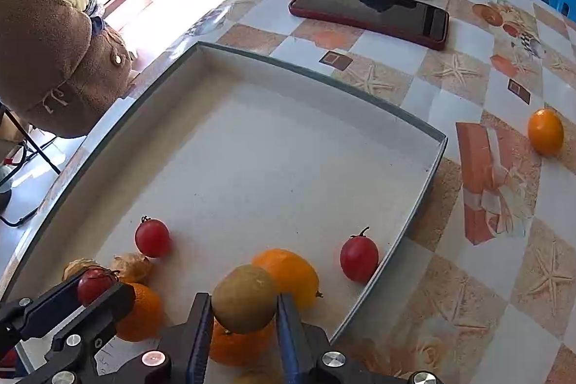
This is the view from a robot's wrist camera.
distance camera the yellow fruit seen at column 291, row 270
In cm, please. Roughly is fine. That's 14 centimeters.
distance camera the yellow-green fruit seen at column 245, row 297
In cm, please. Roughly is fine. That's 11 centimeters.
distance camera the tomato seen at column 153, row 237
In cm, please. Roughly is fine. That's 18 centimeters.
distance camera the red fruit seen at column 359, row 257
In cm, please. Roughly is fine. That's 15 centimeters.
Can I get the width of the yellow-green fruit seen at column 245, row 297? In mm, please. My estimate is 26 millimeters.
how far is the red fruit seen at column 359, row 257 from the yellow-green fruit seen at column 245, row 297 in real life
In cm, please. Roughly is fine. Best guess: 7 centimeters.
